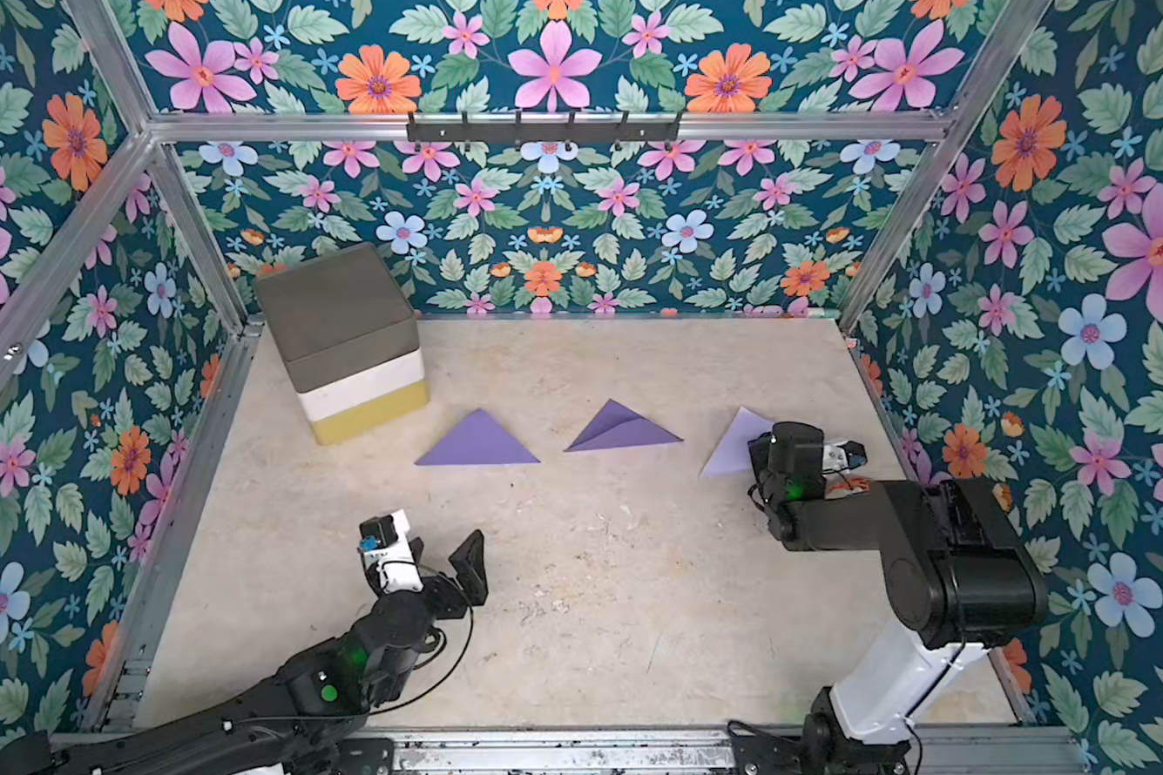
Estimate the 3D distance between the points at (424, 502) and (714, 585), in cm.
44.2
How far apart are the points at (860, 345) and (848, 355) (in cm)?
7.0
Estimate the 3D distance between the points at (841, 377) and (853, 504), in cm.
57.9
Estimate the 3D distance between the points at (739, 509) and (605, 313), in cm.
46.7
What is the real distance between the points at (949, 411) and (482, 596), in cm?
79.6
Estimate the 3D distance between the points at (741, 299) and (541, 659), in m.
0.777
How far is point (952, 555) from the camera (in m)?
0.514
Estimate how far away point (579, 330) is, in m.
1.216
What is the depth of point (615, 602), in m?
0.885
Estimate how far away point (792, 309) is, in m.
1.261
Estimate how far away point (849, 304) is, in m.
1.213
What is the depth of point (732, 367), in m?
1.157
